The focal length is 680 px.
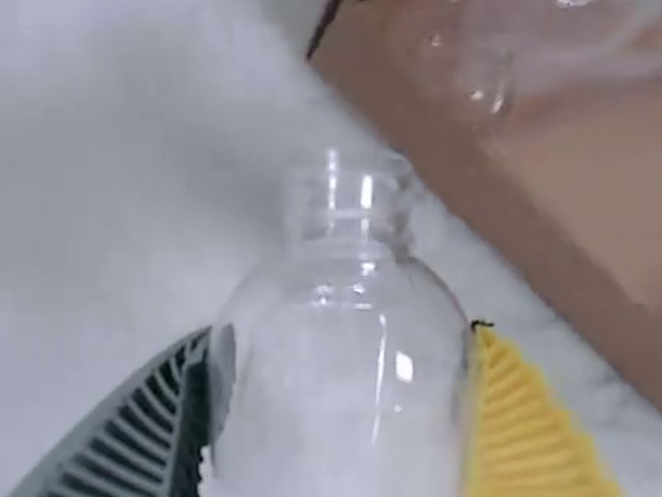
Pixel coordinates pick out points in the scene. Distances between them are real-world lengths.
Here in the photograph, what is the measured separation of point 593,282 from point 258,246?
2.96 inches

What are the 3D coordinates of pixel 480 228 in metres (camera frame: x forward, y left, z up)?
(0.161, -0.035, 0.005)

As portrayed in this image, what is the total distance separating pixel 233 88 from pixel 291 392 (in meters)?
0.087

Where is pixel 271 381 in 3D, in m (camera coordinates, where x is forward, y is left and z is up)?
(0.106, 0.009, -0.021)

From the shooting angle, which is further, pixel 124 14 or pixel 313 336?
pixel 124 14

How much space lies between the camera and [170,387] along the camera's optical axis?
0.109m

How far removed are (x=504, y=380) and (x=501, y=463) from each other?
0.77 inches

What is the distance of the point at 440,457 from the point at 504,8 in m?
0.121

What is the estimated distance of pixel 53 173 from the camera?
15.7 centimetres

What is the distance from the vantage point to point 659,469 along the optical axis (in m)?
0.179

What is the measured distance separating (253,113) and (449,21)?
5.5cm

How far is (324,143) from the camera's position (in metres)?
0.167

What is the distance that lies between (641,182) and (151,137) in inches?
4.88

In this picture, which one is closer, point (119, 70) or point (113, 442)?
point (113, 442)

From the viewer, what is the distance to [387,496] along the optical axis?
0.100 m

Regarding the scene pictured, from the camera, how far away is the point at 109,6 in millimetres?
159

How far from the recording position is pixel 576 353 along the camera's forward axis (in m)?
0.176

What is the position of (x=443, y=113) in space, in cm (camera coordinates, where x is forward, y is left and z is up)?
(12.1, -2.0, 2.4)

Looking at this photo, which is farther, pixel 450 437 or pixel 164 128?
pixel 164 128

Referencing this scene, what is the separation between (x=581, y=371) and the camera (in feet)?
0.576

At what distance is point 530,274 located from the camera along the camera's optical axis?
0.533 ft
